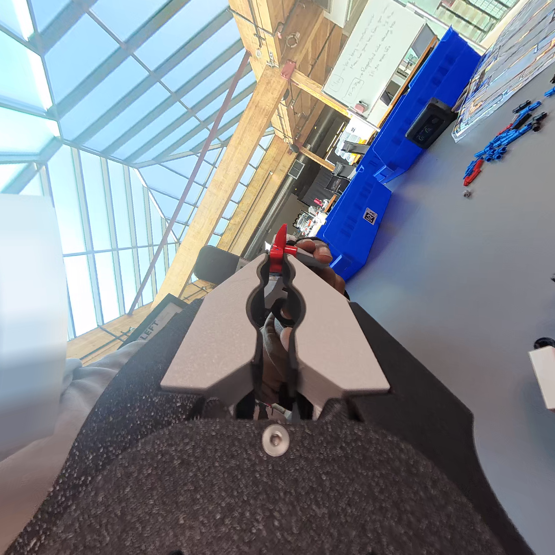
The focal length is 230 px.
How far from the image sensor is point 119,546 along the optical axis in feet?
0.121

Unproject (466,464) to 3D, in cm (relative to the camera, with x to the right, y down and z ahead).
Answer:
(4.0, 4.0, 5.0)

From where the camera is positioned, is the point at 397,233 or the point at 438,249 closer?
the point at 438,249

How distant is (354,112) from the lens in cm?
259.5

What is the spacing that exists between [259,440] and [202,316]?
1.92 inches

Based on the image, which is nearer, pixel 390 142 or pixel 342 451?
pixel 342 451

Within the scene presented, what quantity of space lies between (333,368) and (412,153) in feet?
2.175

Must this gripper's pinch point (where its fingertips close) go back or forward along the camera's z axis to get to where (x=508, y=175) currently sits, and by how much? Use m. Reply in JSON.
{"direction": "forward", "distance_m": 0.067}

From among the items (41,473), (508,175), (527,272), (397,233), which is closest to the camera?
(527,272)

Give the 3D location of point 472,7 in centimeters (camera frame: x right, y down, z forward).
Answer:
(308.7, -427.2, 368.6)

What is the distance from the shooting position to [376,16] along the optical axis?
2.281 m

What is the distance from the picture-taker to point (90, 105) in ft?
13.153

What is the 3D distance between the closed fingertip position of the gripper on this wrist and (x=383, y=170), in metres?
0.584

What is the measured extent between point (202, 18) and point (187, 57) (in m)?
0.655

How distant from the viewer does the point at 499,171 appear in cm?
23.4

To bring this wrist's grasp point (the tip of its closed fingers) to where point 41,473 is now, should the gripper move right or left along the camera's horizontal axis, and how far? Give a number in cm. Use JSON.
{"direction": "left", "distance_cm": 18.4}

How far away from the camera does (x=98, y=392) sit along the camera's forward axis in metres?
0.286

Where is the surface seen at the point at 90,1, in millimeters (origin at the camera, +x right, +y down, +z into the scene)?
(-2518, -3715, 3132)

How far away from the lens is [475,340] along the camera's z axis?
0.509ft

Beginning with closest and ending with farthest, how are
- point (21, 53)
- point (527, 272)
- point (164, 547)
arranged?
point (164, 547)
point (527, 272)
point (21, 53)

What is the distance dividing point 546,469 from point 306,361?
0.379ft

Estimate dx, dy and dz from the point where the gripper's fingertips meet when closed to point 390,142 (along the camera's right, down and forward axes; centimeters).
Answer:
(27.0, -30.6, 40.1)

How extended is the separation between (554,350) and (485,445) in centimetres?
6.2

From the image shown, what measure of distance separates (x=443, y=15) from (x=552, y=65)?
6.183 meters

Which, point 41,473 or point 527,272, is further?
point 41,473

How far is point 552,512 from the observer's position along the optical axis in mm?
87

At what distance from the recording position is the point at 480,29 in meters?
3.849
